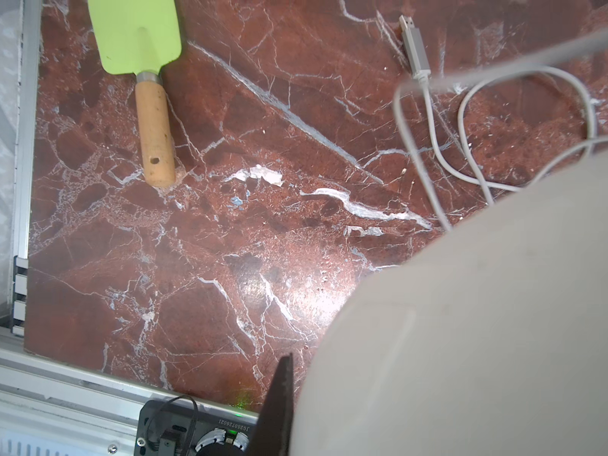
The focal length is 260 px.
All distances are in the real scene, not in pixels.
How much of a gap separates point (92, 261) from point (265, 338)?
190 millimetres

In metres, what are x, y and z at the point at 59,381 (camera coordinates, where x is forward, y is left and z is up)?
(0.286, 0.272, -0.159)

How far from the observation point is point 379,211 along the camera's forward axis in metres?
0.24

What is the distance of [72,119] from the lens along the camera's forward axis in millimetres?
240

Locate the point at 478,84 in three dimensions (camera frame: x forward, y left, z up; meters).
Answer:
(0.220, -0.151, 0.116)

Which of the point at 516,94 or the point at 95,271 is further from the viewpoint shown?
the point at 95,271

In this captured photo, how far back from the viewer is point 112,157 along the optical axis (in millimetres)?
244

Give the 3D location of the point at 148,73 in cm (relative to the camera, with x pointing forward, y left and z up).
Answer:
(21.7, 13.2, 12.2)

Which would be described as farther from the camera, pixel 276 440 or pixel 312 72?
pixel 312 72

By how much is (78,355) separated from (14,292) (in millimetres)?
104

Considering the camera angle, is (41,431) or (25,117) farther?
(41,431)

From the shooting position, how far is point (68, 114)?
240 mm

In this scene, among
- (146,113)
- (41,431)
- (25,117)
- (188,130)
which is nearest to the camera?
(146,113)

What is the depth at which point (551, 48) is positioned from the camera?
8.40 inches

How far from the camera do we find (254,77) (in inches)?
8.95

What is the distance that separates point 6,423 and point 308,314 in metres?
0.37

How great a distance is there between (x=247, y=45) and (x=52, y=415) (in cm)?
42.3

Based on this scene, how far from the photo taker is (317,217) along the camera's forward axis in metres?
0.24

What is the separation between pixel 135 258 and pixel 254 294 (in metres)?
0.12

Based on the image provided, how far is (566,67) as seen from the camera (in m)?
0.21

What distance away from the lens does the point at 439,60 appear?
0.22 meters

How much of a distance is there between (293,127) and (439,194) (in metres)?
0.14

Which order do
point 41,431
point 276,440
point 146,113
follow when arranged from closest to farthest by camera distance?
point 276,440, point 146,113, point 41,431
